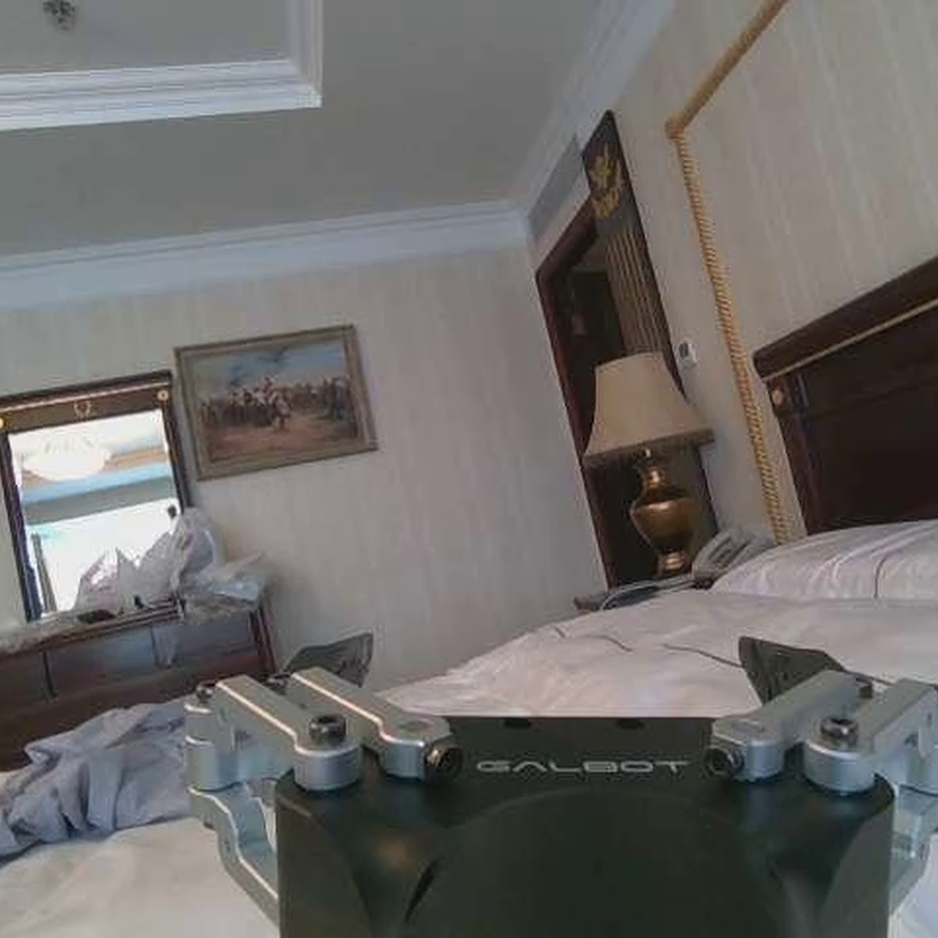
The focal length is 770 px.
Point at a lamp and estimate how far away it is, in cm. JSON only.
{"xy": [641, 415], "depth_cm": 238.5}
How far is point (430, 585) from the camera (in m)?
3.595
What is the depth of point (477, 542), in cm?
367.6
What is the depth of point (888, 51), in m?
1.583
